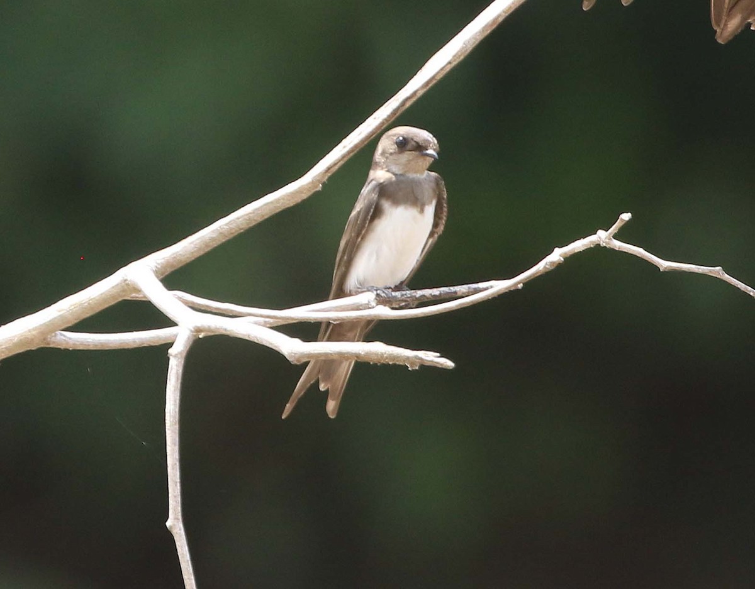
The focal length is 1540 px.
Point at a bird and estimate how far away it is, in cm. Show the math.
Position in the image: (381, 244)
Opposite edges: (284, 418), (426, 132)
Span in the image = √((426 - 284)² + (418 - 132)²) = 319 px
True span ≈ 12.3 cm
Distance from the camera = focal length × true span / span in the image = 1540 × 12.3 / 319 = 59.4 cm
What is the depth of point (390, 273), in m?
0.602
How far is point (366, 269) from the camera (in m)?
0.598
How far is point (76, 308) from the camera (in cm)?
40.0
